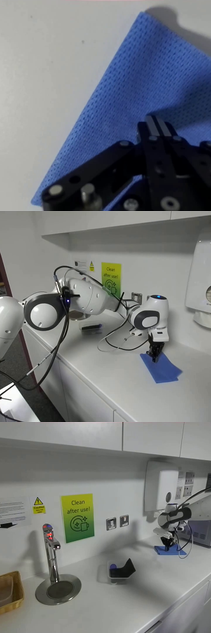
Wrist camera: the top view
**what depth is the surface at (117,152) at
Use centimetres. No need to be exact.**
approximately 11 centimetres

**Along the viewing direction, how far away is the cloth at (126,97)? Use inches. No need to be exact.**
approximately 6 inches

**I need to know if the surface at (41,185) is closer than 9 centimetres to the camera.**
no

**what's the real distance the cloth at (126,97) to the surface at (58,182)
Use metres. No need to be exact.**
approximately 0.09 metres

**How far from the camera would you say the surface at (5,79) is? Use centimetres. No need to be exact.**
approximately 17 centimetres

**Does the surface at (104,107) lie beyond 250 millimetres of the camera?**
no

